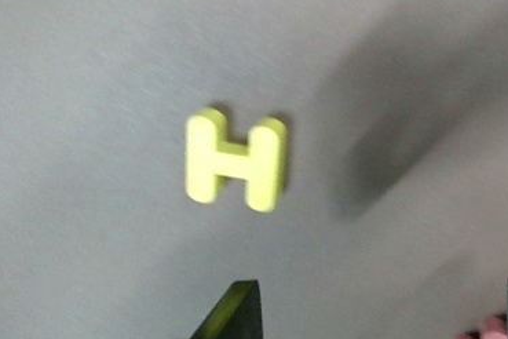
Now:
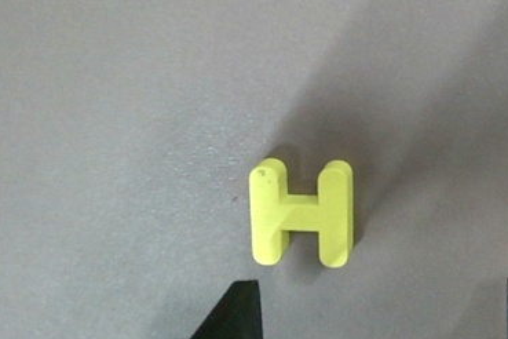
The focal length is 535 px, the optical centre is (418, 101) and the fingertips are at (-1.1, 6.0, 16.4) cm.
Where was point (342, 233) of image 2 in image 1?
[271, 184]
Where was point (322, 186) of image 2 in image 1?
[255, 142]
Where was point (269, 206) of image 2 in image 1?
[204, 151]
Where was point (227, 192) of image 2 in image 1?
[168, 132]
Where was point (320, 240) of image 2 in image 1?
[249, 187]
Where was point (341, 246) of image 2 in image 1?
[270, 194]
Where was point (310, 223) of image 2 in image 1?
[241, 172]
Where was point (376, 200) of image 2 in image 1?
[304, 156]
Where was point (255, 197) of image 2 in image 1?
[192, 142]
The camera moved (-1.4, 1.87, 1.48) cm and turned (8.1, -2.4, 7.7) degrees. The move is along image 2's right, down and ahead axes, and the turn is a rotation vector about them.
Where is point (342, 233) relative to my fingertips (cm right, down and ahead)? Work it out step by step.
Same point in image 1: (271, 184)
Lens distortion: small
Without the rotation = (271, 184) rotated by (-8.1, 2.4, -7.7) degrees = (308, 280)
Disparity in y = 280 - 233 = 47 px
Pixels from centre = 280 - 101 = 179 px
Depth = (focal length * move down - pixels from centre * move ahead) / disparity = (535 * 1.87 - 179 * 1.48) / 47 = (1000.45 - 264.92) / 47 = 735.53 / 47 = 15.6 cm
Right of the camera = (x - centre x) * depth / focal length = (342 - 418) * 15.6 / 535 = -2.2 cm
Down from the camera = (y - centre y) * depth / focal length = (233 - 101) * 15.6 / 535 = 3.8 cm
Offset = (right, down, depth) - fingertips = (-2.2, 3.8, 15.6) - (-1.1, 6.0, 16.4) = (-1.1, -2.2, -0.8) cm
Between the fingers? no
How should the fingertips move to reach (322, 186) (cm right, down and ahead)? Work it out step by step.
Same point in image 1: (255, 142)
Lens distortion: small
Without the rotation = (255, 142) rotated by (-8.1, 2.4, -7.7) degrees = (288, 239)
Disparity in y = 239 - 186 = 53 px
Pixels from centre = 239 - 101 = 138 px
Depth = (focal length * move down - pixels from centre * move ahead) / disparity = (535 * 1.87 - 138 * 1.48) / 53 = (1000.45 - 204.24) / 53 = 796.21 / 53 = 15.0 cm
Right of the camera = (x - centre x) * depth / focal length = (322 - 418) * 15.0 / 535 = -2.7 cm
Down from the camera = (y - centre y) * depth / focal length = (186 - 101) * 15.0 / 535 = 2.4 cm
Offset = (right, down, depth) - fingertips = (-2.7, 2.4, 15.0) - (-1.1, 6.0, 16.4) = (-1.6, -3.6, -1.4) cm
Between the fingers? no
